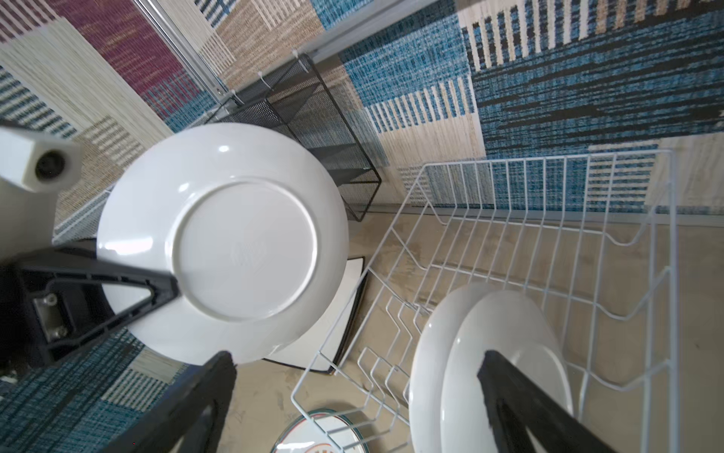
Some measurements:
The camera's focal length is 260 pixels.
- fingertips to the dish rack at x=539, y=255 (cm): 44
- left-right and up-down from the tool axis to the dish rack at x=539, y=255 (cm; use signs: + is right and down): (30, 14)
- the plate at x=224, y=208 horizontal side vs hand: left
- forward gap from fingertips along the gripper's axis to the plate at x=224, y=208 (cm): 12
